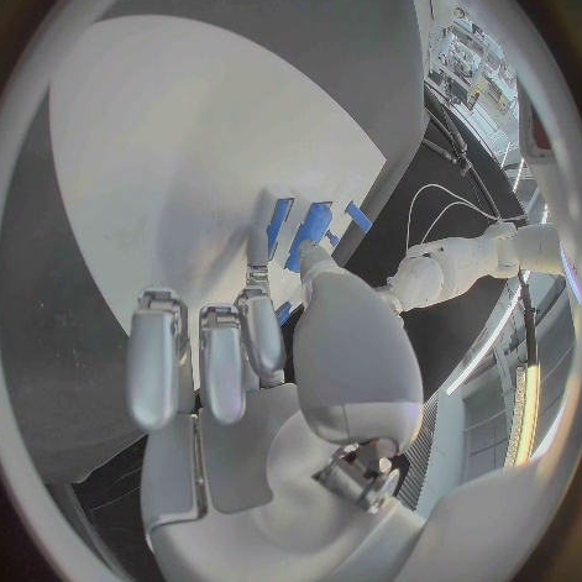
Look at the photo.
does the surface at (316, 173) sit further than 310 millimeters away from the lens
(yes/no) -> No.
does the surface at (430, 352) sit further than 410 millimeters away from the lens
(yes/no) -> Yes.
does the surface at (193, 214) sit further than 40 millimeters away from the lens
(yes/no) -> Yes.
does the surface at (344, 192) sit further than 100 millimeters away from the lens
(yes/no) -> Yes.
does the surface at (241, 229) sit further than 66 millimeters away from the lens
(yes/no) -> Yes.
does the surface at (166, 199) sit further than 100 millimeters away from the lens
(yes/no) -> No.
